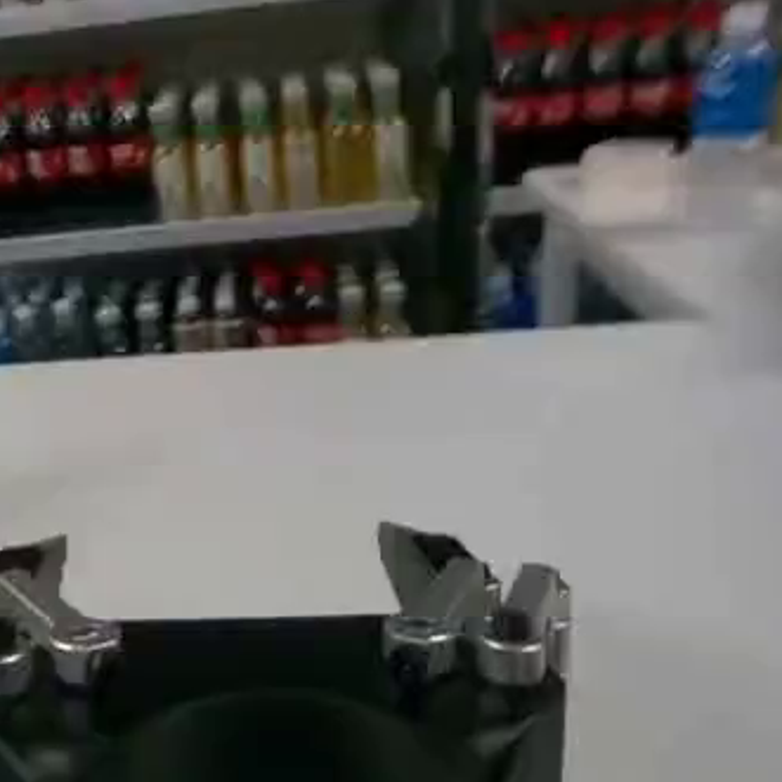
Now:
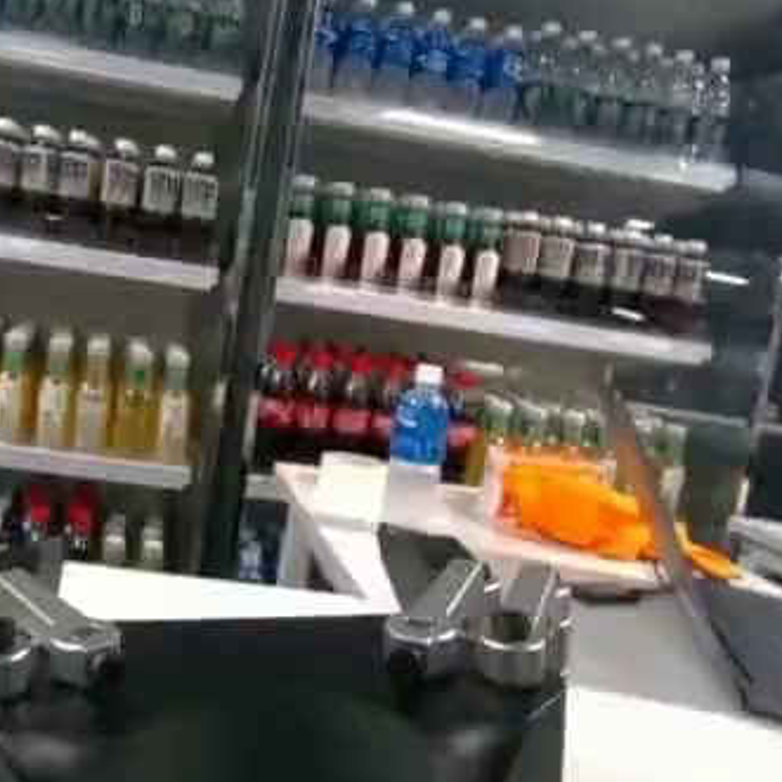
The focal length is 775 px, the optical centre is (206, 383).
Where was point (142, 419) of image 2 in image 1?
[357, 158]
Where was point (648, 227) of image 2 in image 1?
out of view
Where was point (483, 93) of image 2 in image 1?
out of view
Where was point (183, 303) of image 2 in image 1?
[379, 10]
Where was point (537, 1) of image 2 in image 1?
out of view
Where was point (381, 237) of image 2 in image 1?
out of view
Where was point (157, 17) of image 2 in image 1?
out of view
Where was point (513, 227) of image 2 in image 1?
out of view
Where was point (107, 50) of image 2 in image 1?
out of view
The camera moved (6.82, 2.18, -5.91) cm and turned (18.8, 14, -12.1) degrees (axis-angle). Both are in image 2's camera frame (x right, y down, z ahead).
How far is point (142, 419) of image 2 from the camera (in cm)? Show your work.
In image 1: (357, 158)
Lens distortion: small
With the camera's turn undone = (357, 158) rotated by (-18.8, -14, 12.1) degrees = (179, 434)
Parallax in x = 179 − 142 = 37 px
Pixels from centre = 179 − 206 = -27 px
Depth = (focal length × move right − pixels from centre × move ahead) / parallax = (775 × 6.82 − (-27) × (-5.91)) / 37 = (5285.5 − 159.57) / 37 = 5125.93 / 37 = 138.5 cm
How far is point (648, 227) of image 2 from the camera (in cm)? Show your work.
In image 1: out of view, so can't triangulate
Estimated depth ≈ 161.2 cm
